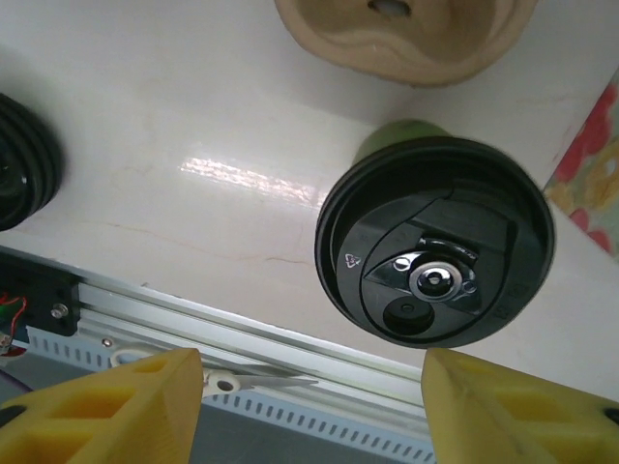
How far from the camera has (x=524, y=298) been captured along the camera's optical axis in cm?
13.4

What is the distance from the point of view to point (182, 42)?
0.731 feet

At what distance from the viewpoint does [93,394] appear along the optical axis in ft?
0.234

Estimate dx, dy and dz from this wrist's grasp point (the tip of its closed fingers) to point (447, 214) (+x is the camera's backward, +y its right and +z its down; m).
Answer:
(-0.029, 0.044, -0.039)

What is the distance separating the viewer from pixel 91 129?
10.12 inches

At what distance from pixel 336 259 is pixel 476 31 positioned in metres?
0.113

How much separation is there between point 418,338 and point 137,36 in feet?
0.747

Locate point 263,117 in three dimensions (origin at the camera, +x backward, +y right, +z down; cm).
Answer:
(-23.8, -2.8, -7.2)

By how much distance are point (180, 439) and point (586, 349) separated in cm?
32.2

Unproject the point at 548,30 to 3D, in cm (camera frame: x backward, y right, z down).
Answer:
(-19.6, 12.6, -10.5)

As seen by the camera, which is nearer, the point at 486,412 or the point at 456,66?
the point at 486,412

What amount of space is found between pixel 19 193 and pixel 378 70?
0.239 m

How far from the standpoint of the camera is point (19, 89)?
0.821ft

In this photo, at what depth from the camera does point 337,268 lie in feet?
0.453

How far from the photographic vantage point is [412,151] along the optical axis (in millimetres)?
129

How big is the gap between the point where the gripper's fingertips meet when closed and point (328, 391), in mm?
281

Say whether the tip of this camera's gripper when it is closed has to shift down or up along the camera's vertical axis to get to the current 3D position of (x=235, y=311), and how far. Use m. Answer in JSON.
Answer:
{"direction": "down", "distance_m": 0.033}

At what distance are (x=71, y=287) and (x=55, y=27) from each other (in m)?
0.201

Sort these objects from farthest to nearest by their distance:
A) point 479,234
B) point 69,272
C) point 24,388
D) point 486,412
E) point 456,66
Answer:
point 24,388, point 69,272, point 456,66, point 479,234, point 486,412

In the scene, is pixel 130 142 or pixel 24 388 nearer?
pixel 130 142

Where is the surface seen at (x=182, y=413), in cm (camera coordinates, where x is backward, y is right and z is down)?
(-8.1, -2.7, 3.9)

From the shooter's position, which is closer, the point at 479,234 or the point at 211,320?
the point at 479,234

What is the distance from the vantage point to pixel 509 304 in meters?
0.136

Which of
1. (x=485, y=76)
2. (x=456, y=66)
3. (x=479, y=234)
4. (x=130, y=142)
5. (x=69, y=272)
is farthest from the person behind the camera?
(x=69, y=272)

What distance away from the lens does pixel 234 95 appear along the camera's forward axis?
0.233m

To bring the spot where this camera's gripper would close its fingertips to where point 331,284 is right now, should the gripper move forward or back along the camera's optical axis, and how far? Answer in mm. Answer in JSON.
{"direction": "forward", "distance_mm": 62}

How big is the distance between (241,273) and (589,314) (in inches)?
10.22
